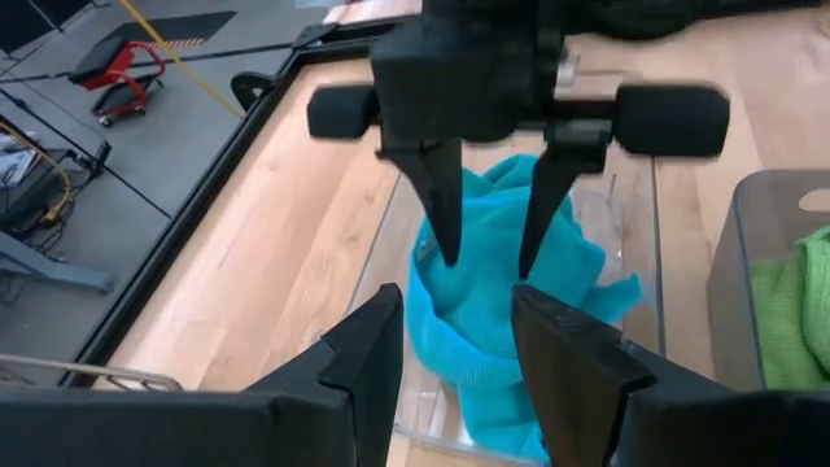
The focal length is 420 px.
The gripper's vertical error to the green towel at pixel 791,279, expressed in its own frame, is 39 mm down.
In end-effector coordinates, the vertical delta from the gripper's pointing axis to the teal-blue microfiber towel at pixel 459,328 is 84 mm down.
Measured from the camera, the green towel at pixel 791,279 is 217 mm away.
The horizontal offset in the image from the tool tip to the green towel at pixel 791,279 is 184 mm right.
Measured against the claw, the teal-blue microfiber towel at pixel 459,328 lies right.
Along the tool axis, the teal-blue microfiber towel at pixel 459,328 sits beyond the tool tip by 125 mm.
